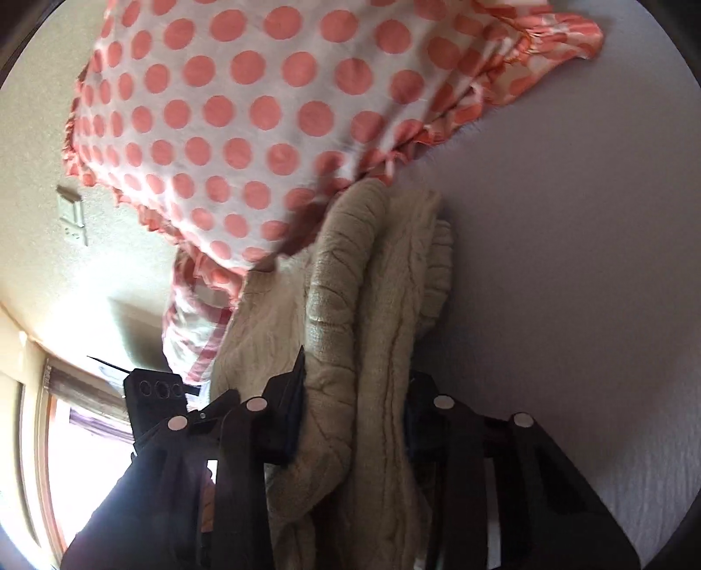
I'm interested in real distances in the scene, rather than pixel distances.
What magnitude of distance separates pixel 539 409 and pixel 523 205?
95mm

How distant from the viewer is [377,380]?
0.299 ft

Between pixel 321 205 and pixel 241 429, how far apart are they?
22.7 cm

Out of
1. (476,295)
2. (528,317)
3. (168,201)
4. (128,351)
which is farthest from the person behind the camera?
(128,351)

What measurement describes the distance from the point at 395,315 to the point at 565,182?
0.107 meters

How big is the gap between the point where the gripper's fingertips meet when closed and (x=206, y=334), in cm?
37.2

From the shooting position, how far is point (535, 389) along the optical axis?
0.270 ft

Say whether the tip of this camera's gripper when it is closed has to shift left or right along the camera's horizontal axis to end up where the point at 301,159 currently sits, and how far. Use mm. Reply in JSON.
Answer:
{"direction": "left", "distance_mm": 41}

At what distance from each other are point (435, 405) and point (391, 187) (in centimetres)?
18.6

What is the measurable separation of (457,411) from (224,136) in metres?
0.243

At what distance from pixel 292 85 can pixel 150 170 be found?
172 mm

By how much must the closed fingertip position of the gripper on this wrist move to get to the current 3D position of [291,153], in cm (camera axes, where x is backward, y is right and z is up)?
(-7.0, -4.9, 14.4)

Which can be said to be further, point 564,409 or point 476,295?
point 476,295

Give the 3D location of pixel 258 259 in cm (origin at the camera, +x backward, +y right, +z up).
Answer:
(-29.0, -10.2, 2.9)

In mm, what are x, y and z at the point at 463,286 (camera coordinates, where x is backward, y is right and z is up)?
(-131, 58, 0)

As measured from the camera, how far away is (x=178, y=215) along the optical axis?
25.3 cm

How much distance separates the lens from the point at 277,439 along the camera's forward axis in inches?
2.76

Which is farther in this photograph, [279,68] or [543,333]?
[279,68]

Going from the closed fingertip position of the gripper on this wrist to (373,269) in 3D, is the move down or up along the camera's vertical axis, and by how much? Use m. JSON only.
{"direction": "up", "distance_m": 0.043}

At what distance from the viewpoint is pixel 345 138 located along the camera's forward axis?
190 mm

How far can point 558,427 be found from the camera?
0.067m

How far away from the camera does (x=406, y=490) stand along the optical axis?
69 mm

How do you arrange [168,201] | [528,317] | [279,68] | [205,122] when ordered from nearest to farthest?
1. [528,317]
2. [279,68]
3. [205,122]
4. [168,201]

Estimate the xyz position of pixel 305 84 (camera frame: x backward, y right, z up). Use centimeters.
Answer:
(-15.7, -3.3, 14.7)

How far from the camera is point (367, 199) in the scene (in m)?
0.122

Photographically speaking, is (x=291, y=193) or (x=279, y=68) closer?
(x=279, y=68)

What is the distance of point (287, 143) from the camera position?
0.192 m
